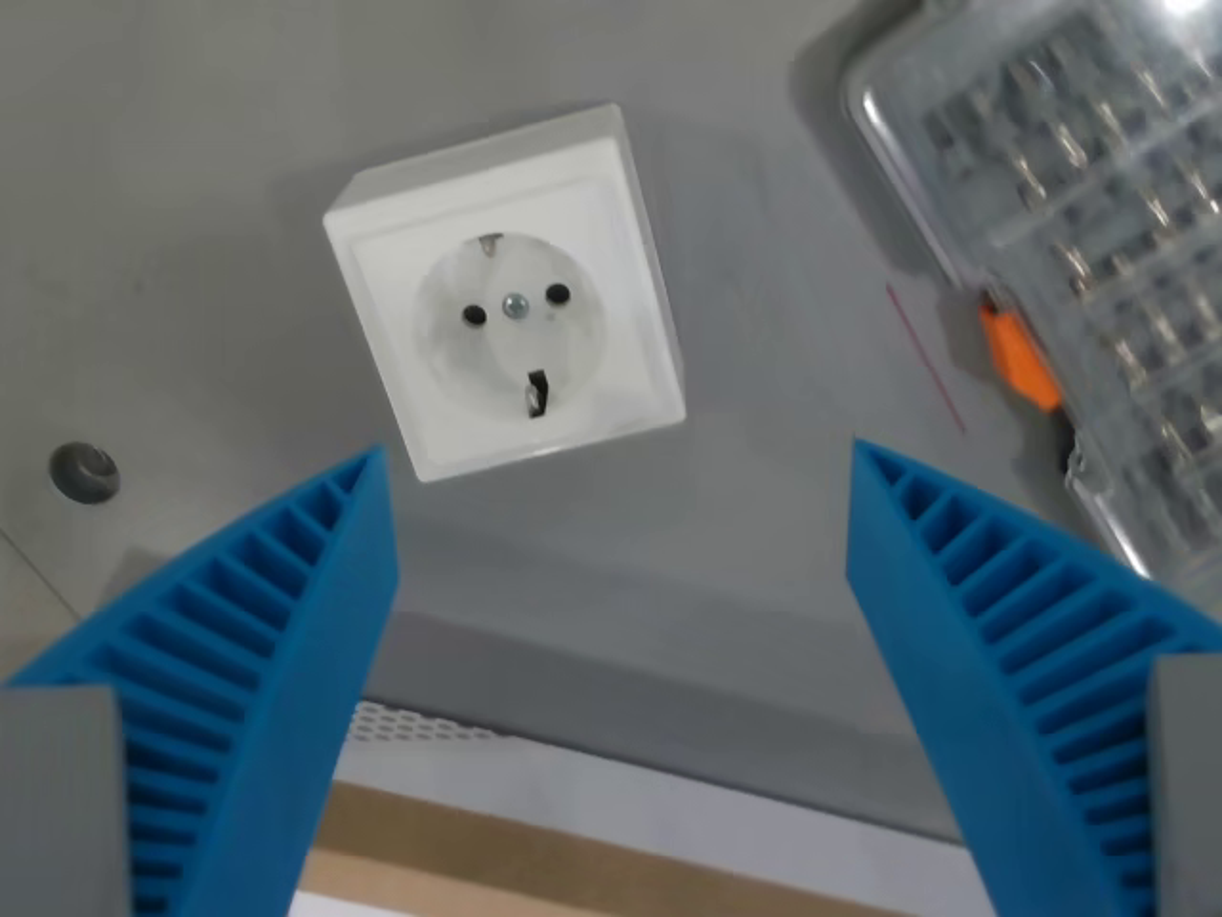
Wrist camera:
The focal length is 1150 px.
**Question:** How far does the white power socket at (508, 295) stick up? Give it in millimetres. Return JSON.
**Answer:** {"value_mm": 50}

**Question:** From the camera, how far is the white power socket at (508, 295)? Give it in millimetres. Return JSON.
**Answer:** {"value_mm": 251}

